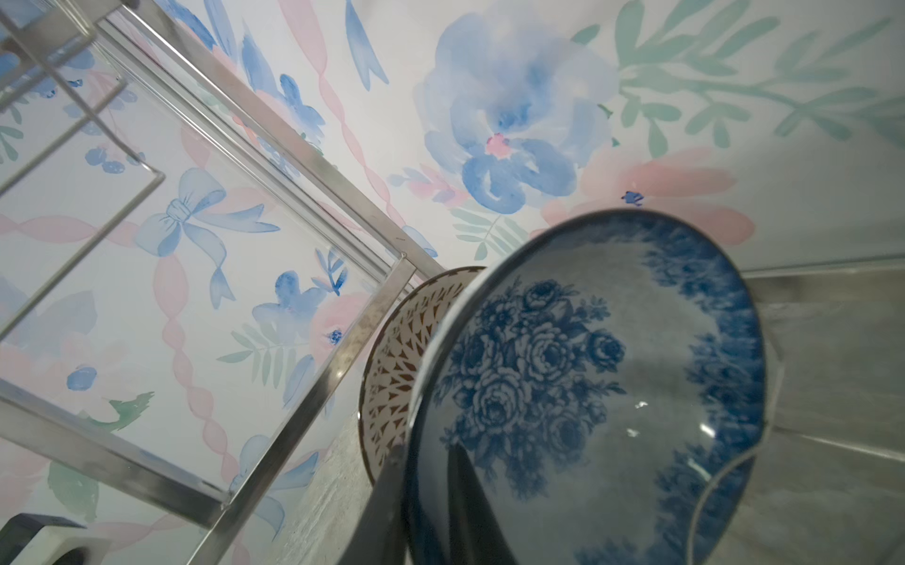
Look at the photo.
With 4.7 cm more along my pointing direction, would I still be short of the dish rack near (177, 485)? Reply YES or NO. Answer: NO.
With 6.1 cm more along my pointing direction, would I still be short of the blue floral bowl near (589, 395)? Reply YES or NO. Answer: NO.
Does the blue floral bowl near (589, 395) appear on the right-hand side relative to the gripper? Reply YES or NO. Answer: YES.
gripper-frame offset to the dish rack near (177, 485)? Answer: 0.12 m to the left, 0.06 m down, 0.03 m forward.
